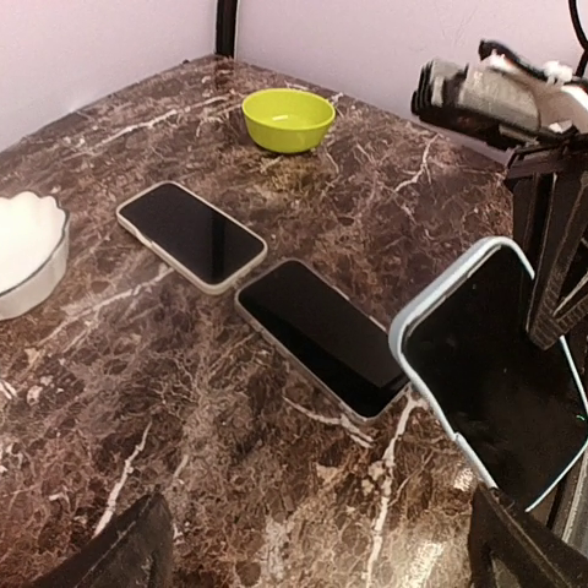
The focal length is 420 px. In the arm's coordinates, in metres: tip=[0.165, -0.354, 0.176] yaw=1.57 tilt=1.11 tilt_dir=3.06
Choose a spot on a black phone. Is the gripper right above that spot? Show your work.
Black phone: at (293, 306)
Spot straight below the gripper: (278, 559)
Offset right in the picture: about 0.006 m
Offset up in the picture: about 0.188 m
Picture right, in the arm's axes = (cos(yaw), sin(yaw)) = (cos(1.57), sin(1.57)) = (0.001, 1.000)
Picture up, in the arm's axes = (-sin(yaw), cos(yaw)) = (-1.000, 0.001)
Move = offset right * picture right + offset up * picture up = 0.006 * (0.001, 1.000) + 0.188 * (-1.000, 0.001) = (-0.188, 0.006) m
Goal = tip + move = (0.165, -0.354) + (-0.188, 0.006) = (-0.023, -0.348) m
Distance to move = sqrt((-0.188)^2 + 0.006^2) = 0.188 m
Lined up (within 0.02 m)? 0.188 >= 0.02, so no
